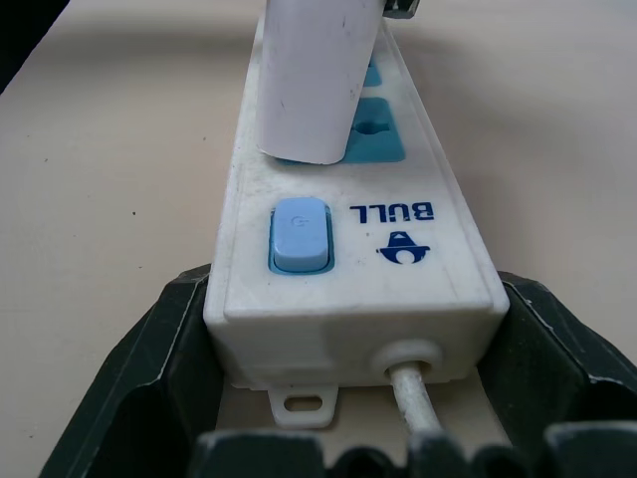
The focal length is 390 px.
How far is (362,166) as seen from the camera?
3.72 inches

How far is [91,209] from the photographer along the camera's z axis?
0.134 m

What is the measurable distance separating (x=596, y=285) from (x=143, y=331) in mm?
124

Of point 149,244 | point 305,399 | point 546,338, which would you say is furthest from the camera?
point 149,244

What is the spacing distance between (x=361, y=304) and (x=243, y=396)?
0.044 m

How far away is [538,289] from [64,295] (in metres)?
0.119

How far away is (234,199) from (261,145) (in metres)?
0.015

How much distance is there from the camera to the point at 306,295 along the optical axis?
0.070m

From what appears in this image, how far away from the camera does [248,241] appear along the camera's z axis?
0.079 meters

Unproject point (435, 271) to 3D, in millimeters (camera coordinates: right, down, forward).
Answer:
(23, 6, 73)

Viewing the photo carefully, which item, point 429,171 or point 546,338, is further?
point 429,171

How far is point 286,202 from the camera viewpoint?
3.25 inches

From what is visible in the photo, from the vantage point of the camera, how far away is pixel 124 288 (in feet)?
0.366

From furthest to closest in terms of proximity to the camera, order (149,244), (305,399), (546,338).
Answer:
(149,244)
(305,399)
(546,338)

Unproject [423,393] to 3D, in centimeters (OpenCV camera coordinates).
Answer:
(2.1, 3.0, 7.4)

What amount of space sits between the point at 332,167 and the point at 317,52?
26 mm

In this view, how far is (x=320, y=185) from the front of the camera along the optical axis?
9.1 centimetres

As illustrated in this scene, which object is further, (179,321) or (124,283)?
(124,283)

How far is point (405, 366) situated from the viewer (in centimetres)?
7.7

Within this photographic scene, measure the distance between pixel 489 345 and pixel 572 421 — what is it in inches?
0.73

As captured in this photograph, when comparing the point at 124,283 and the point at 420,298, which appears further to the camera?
the point at 124,283

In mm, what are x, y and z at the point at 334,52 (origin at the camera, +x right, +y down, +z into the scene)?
(4, -38, 80)

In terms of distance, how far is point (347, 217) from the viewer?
84 mm
